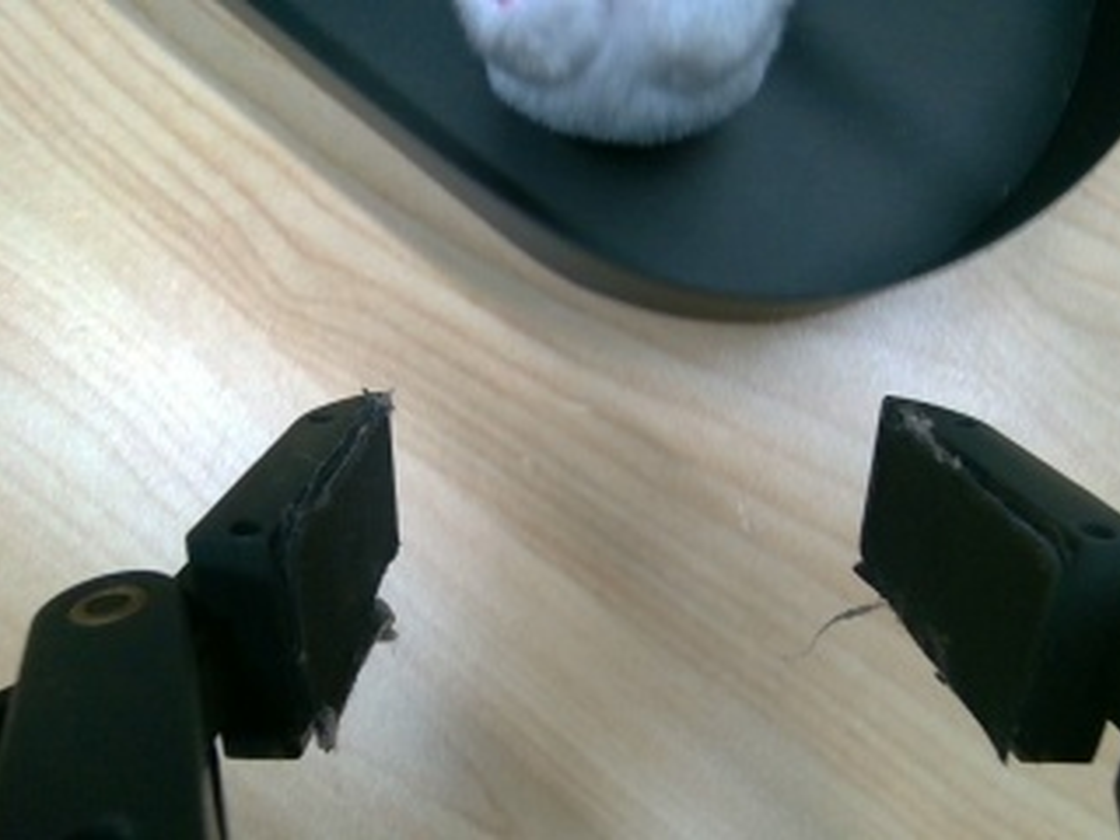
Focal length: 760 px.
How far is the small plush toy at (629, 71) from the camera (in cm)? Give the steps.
Physical size ≈ 5.1 cm
Opposite edges: (488, 71), (764, 71)
Apparent size = 764 - 488 = 276 px
Distance = focal length × physical size / apparent size = 760 × 5.1 / 276 = 14.0 cm
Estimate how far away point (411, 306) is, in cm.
15.9
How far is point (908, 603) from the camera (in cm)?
9.2
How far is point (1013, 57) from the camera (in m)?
0.16
